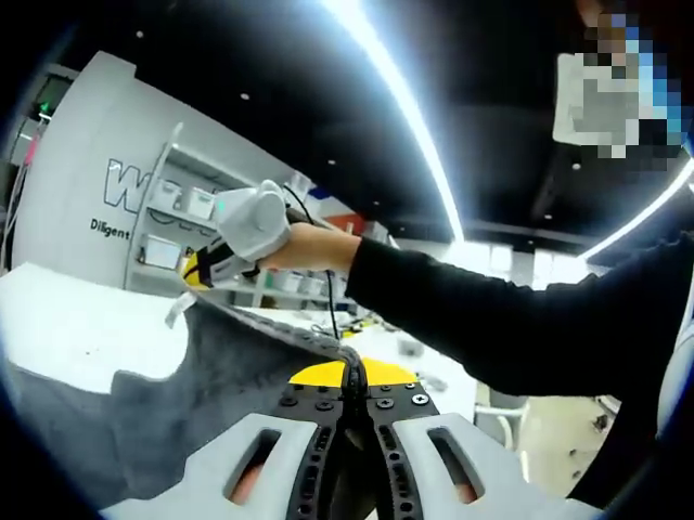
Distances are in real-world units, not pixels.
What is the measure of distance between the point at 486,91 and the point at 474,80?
0.542 feet

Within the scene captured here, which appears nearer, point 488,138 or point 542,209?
point 488,138

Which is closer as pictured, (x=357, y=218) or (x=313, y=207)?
(x=313, y=207)

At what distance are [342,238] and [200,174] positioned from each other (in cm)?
290.2

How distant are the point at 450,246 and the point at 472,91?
4.578 m

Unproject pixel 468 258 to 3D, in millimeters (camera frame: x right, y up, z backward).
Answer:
(2996, 28, -5303)

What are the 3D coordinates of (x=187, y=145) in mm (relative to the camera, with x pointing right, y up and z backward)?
(-2098, 1456, -2110)

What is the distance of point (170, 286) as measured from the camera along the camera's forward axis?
6.760 feet

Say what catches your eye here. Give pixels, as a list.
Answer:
- black sleeve (521, 325)
- grey towel (206, 378)
- white table (76, 335)
- small white tag (178, 310)

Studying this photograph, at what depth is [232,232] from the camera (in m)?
0.201

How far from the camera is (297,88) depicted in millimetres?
1942

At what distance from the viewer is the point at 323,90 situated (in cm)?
196.2

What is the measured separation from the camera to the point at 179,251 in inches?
78.80

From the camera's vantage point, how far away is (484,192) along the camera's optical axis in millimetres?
3183

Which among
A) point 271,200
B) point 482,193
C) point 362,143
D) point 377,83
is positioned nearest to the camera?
point 271,200

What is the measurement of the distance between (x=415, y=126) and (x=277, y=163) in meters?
2.402

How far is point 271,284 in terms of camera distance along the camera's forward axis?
3.517 metres

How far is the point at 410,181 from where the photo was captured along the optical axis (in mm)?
3481
